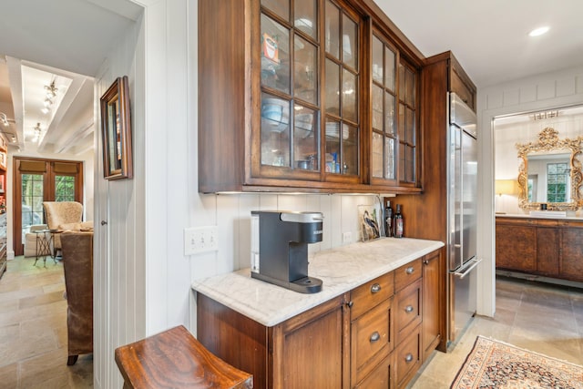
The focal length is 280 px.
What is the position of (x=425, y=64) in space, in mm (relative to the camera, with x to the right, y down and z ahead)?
(1180, -1144, 2438)

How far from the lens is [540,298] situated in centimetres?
352

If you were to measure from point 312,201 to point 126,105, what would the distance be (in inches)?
47.2

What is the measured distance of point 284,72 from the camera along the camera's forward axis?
1.27 metres

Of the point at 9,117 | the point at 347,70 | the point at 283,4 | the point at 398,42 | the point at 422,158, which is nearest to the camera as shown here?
the point at 283,4

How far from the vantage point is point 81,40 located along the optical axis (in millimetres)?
1459

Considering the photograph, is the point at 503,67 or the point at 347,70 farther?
the point at 503,67

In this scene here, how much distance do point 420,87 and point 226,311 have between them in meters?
2.42

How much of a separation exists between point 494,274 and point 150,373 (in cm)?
346

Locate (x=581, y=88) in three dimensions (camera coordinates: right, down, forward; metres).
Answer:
(2.71, -0.99, 2.59)

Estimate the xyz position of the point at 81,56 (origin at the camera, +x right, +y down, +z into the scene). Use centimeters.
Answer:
(-123, -81, 163)

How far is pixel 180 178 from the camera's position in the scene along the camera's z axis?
1.27 meters

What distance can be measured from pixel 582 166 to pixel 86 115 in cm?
689

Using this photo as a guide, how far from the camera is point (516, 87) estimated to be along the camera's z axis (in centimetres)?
291

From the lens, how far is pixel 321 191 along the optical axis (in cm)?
144

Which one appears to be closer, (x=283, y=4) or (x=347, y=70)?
(x=283, y=4)

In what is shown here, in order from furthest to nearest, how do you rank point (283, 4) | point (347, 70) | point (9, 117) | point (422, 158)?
point (9, 117) → point (422, 158) → point (347, 70) → point (283, 4)

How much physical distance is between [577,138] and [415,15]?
152 inches

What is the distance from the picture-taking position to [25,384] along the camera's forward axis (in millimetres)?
1994

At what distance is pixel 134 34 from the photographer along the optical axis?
1.27 metres

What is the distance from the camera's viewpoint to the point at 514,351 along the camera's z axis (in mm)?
2322

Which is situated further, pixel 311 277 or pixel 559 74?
pixel 559 74

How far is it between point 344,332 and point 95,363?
1.74 meters
